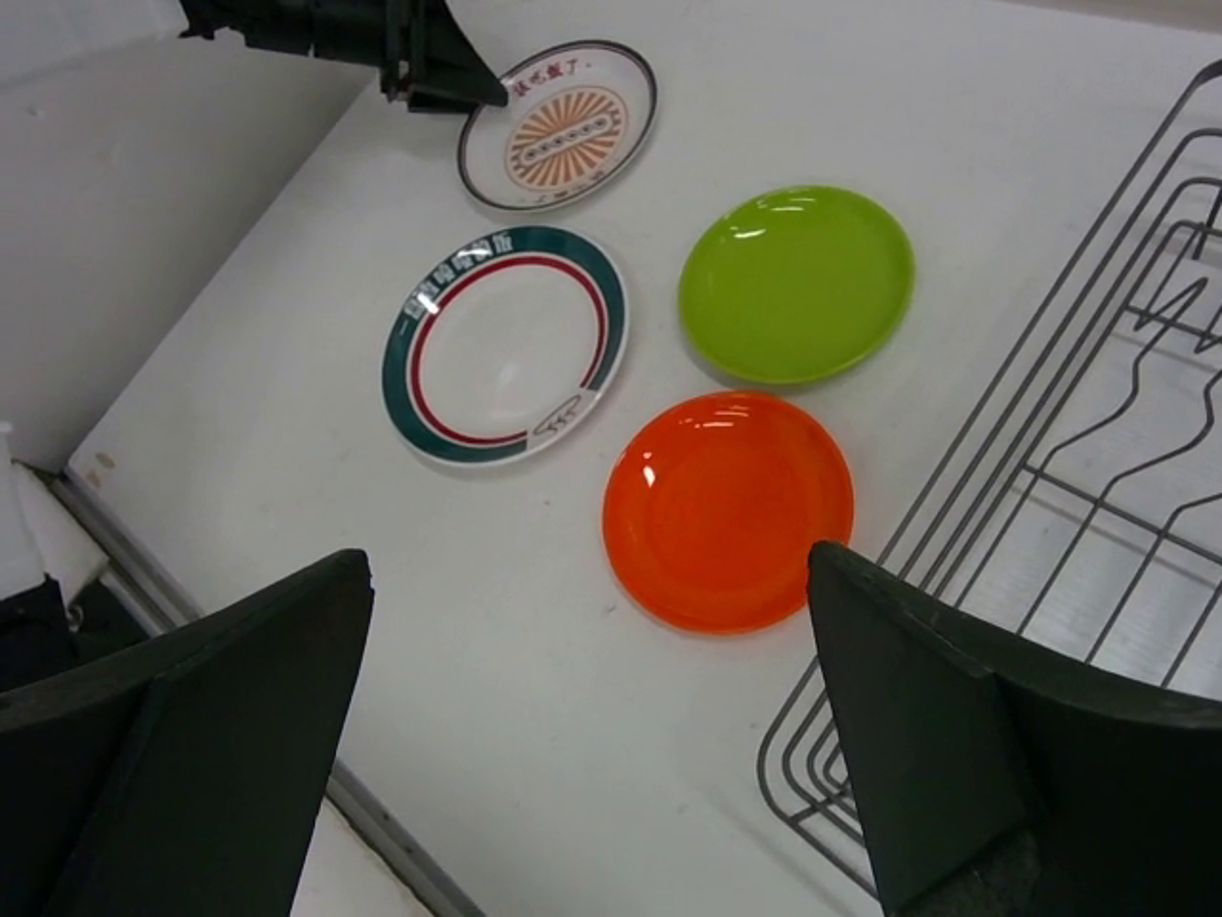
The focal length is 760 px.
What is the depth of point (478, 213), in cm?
63.2
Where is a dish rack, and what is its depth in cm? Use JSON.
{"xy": [1062, 524], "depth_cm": 39.7}
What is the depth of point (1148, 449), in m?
0.396
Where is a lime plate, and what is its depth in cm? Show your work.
Position in the image: (795, 287)
Edge pixels: (680, 284), (911, 284)
Apparent size = 911 - 680 = 231 px
Real size ≈ 15.0 cm
Depth = focal length × real size / apparent size = 760 × 15.0 / 231 = 49.4 cm
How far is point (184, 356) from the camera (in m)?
0.696
